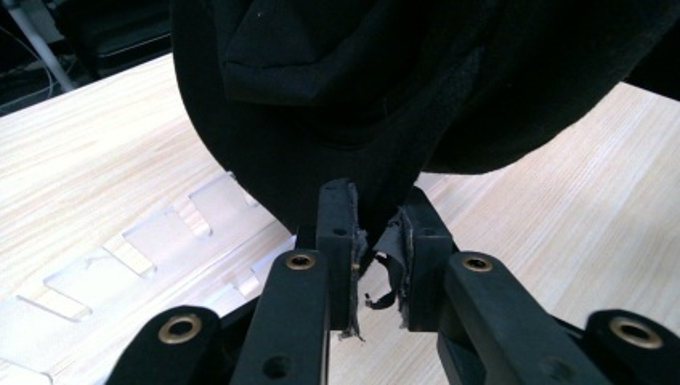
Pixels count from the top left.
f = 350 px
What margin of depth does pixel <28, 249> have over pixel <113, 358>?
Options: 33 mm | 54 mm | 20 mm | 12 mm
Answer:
54 mm
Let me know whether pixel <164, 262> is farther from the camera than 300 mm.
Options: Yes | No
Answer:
No
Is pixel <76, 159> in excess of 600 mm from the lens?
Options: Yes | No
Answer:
No
